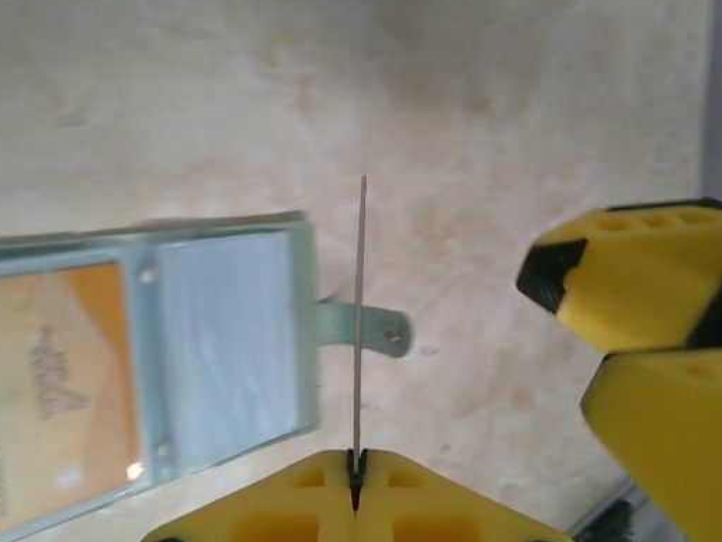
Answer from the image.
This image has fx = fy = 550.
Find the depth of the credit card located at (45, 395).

around 7 inches

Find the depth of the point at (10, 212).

around 7 inches

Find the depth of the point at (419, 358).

around 13 inches

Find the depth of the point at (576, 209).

around 17 inches

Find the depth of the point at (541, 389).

around 17 inches

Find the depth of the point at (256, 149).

around 9 inches

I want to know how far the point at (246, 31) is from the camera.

around 9 inches

